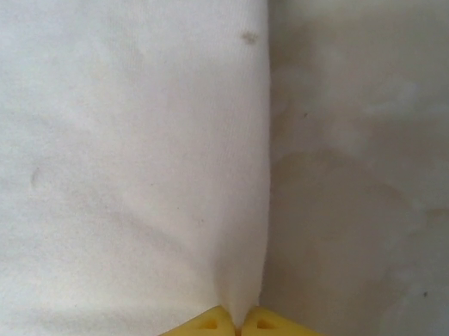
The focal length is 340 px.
[request] Tell me how the hand must move, in its own frame, to be at the cloth near (114, 149). (in mm)
[reply] 41 millimeters left, then 37 millimeters up, then 43 millimeters forward
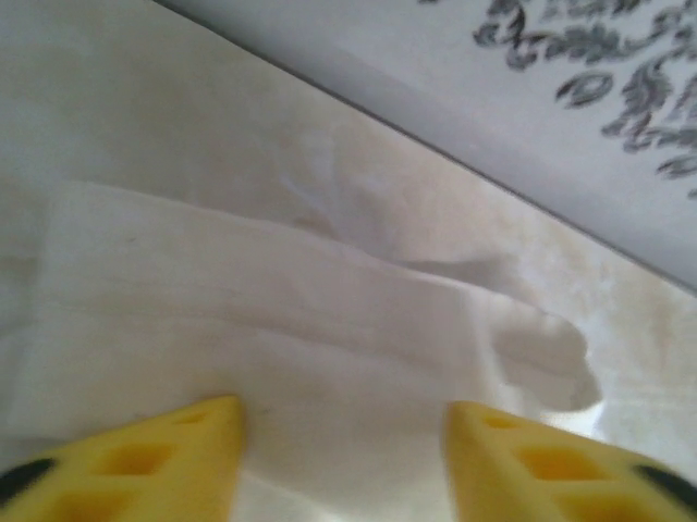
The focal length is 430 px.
[request] Tell me how the hand must move, in its own frame, to be at the cloth near (170, 305). (in mm)
[reply] 39 millimeters left, then 22 millimeters up, then 12 millimeters forward
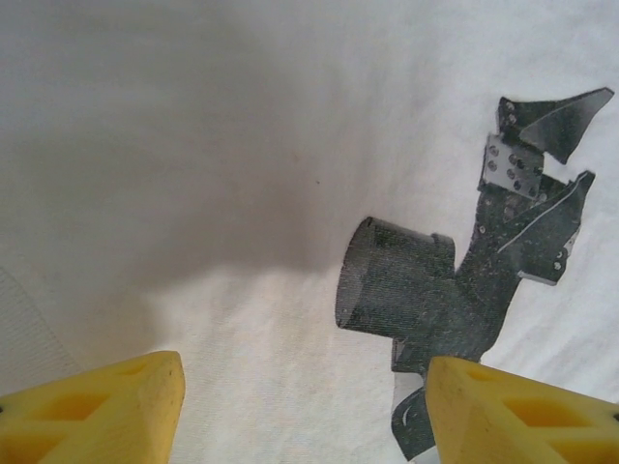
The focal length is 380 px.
[request] Tell me how the hand must move, in its own frame, to be at the cloth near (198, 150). (in mm)
[reply] 29 millimeters left, then 48 millimeters up, then 33 millimeters forward
